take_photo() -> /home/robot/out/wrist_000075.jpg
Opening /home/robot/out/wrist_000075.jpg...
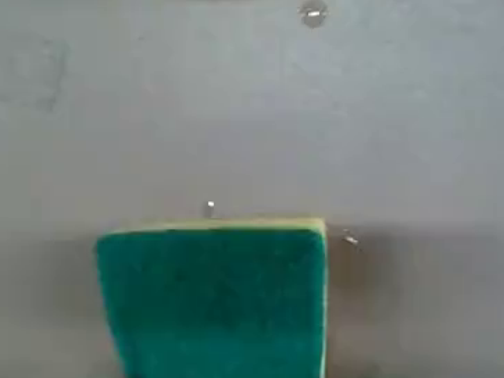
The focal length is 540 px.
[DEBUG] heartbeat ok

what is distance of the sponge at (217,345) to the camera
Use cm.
15.7
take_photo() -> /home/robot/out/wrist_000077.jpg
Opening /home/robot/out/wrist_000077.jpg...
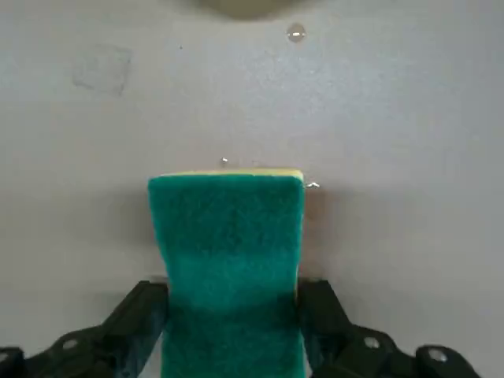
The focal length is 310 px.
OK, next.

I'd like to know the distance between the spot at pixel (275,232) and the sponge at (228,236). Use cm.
2.1
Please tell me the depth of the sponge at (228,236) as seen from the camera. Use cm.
13.3
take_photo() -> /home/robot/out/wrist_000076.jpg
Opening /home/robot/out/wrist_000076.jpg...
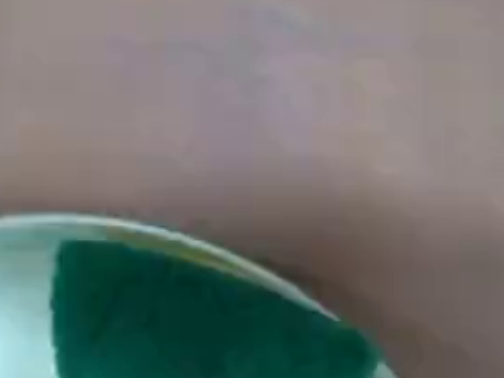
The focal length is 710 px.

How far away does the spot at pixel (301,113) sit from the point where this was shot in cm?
16.1
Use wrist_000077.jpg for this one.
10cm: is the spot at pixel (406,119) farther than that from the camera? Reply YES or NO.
YES.
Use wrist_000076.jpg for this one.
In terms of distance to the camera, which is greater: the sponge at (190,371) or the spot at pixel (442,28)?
spot at pixel (442,28)
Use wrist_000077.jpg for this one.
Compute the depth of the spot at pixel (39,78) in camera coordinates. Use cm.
15.9
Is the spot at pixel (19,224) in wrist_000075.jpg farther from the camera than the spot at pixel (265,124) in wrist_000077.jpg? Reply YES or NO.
YES.
